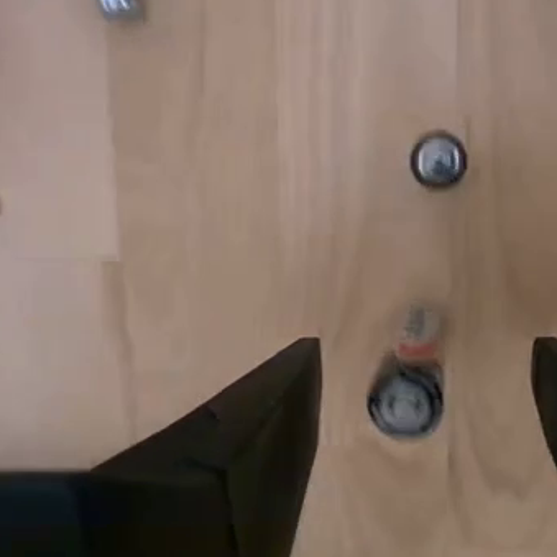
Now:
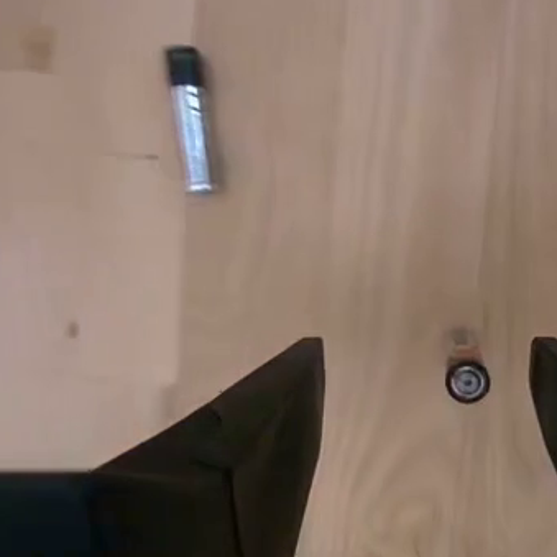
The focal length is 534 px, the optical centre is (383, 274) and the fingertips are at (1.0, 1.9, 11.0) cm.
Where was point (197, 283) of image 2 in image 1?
[131, 132]
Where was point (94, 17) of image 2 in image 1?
out of view
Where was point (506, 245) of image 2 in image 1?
[488, 39]
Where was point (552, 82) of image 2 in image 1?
out of view
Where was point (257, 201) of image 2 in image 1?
[188, 21]
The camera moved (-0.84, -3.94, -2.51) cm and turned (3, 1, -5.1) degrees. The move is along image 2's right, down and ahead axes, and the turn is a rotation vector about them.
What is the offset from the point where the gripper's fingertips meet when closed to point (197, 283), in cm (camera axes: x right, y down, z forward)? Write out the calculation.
In image 1: (131, 132)
Lens distortion: small
With the camera's turn undone = (131, 132) rotated by (-3, -1, 5.1) degrees = (135, 138)
Shift in y = 138 - 283 = -145 px
Pixels from centre = 138 - 274 = -136 px
Depth = (focal length * move down - pixels from centre * move ahead) / shift = (534 * (-3.94) - (-136) * (-2.51)) / (-145) = (-2103.96 - 341.36) / (-145) = -2445.32 / (-145) = 16.9 cm
Right of the camera = (x - centre x) * depth / focal length = (197 - 383) * 16.9 / 534 = -5.9 cm
Down from the camera = (y - centre y) * depth / focal length = (283 - 274) * 16.9 / 534 = 0.3 cm
Offset = (right, down, depth) - fingertips = (-5.9, 0.3, 16.9) - (1.0, 1.9, 11.0) = (-6.9, -1.6, 5.9) cm
Between the fingers? no
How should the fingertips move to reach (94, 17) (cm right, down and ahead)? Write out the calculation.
In image 1: out of view, so can't triangulate
Depth by eye: about 16.2 cm
Right of the camera: about -8.9 cm
Down from the camera: about -7.9 cm
Offset = (right, down, depth) - fingertips = (-8.9, -7.9, 16.2) - (1.0, 1.9, 11.0) = (-9.9, -9.8, 5.2) cm
Between the fingers? no
